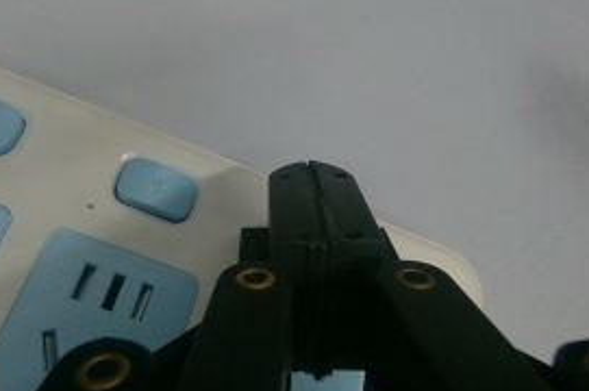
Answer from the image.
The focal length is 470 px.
Side to side, the width of the blue button at pixel [155, 187] is about 1.1cm.
The longest measurement of the blue button at pixel [155, 187] is around 1.9cm.
The estimated distance from the blue button at pixel [155, 187] to the strip at pixel [74, 226] is 2.0cm.
